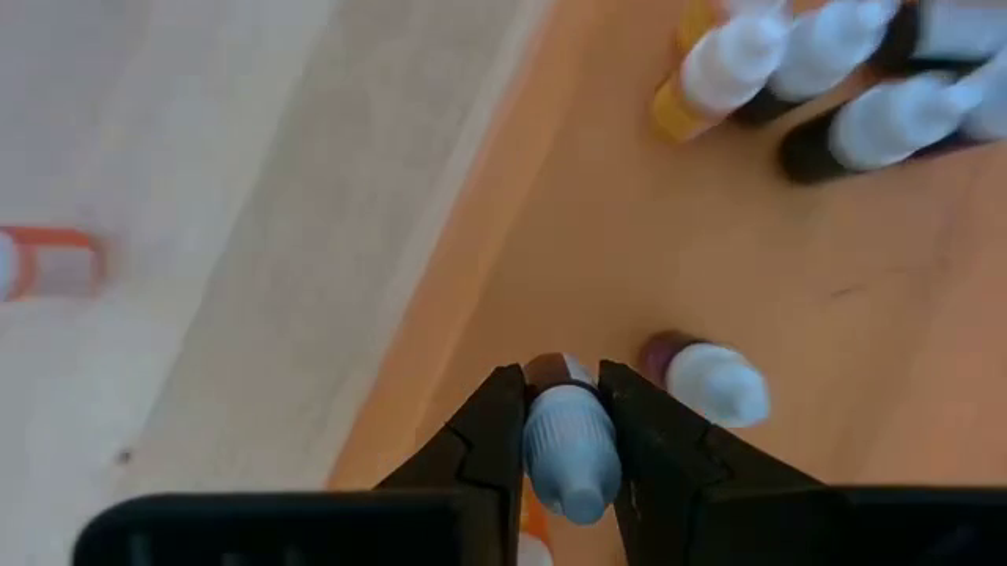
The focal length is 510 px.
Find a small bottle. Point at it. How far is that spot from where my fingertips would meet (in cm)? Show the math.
Where the fingertips would meet: pixel (554, 377), depth: about 11.0 cm
Small bottle: pixel (907, 112), depth: about 10.7 cm
Forward = object depth - fingertip depth = 10.7 - 11.0 = -0.3 cm
Right of the fingertips: about 7.4 cm
Down from the fingertips: about -5.6 cm
Distance = sqrt(forward^2 + right^2 + down^2) = sqrt((-0.3)^2 + 7.4^2 + (-5.6)^2) = 9.3 cm
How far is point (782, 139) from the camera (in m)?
0.149
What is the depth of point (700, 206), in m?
0.149
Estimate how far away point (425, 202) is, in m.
0.147
